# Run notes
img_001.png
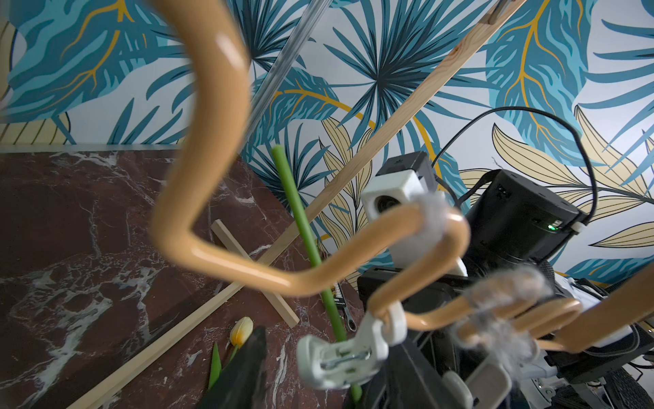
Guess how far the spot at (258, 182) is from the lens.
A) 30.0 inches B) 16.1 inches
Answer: A) 30.0 inches
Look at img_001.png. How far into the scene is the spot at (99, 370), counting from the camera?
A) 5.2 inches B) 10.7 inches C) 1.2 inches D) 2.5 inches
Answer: B) 10.7 inches
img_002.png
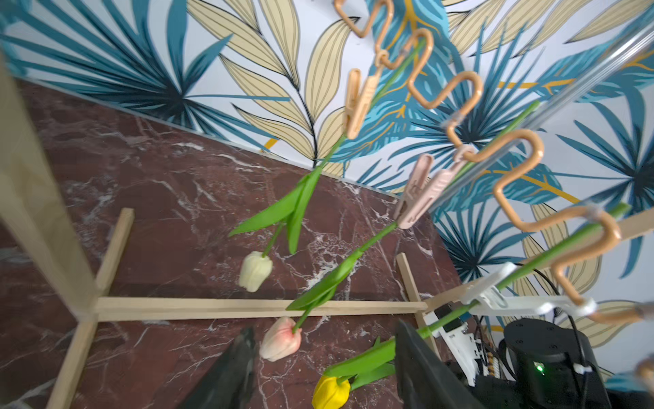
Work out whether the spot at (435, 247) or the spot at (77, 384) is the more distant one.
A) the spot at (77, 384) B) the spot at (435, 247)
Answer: B) the spot at (435, 247)
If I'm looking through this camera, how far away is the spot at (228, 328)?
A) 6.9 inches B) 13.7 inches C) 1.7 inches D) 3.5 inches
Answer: B) 13.7 inches
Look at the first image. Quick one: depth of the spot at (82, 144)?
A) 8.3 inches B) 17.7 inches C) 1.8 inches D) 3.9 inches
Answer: B) 17.7 inches
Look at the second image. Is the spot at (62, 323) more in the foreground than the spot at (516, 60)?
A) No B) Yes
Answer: B) Yes
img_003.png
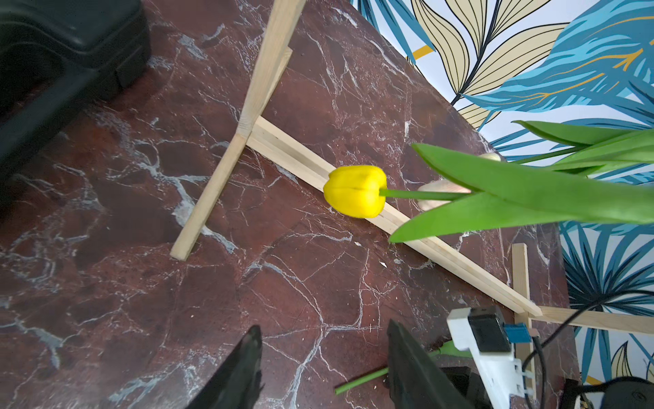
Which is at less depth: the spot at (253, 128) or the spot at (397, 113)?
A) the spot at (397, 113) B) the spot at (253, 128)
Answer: B) the spot at (253, 128)
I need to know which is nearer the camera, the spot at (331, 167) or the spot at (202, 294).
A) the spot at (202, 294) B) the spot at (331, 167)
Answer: A) the spot at (202, 294)
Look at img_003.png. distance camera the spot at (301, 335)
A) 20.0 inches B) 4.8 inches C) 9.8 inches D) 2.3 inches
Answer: C) 9.8 inches
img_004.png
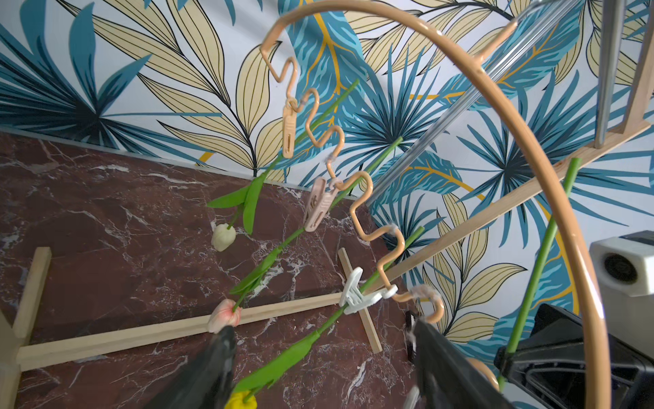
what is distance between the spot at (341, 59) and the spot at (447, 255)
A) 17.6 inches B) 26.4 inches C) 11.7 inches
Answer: B) 26.4 inches
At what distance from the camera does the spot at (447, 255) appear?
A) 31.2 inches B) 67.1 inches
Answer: A) 31.2 inches
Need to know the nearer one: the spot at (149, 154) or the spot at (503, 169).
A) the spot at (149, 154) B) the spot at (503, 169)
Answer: A) the spot at (149, 154)
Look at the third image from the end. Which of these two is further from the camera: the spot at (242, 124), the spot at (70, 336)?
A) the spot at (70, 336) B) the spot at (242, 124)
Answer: B) the spot at (242, 124)
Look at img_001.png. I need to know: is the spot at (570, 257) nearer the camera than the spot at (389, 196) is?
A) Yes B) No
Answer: B) No
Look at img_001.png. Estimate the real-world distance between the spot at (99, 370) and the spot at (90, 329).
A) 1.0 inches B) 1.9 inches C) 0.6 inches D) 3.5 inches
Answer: B) 1.9 inches
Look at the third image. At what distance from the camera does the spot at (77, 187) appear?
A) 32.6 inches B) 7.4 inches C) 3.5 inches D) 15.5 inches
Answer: B) 7.4 inches
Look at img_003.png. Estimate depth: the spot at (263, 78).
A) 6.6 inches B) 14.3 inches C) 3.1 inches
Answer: A) 6.6 inches
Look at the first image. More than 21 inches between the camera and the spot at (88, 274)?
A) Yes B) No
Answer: B) No
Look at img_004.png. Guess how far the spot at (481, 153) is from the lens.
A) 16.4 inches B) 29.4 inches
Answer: B) 29.4 inches
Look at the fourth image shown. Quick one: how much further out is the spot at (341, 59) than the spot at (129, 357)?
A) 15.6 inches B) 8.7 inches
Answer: B) 8.7 inches
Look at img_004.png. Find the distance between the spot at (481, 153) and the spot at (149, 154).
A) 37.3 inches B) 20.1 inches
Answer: A) 37.3 inches
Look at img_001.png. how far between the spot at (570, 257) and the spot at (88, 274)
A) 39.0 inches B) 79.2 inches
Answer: A) 39.0 inches
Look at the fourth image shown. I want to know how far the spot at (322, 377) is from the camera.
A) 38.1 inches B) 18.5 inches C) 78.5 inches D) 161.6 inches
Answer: B) 18.5 inches
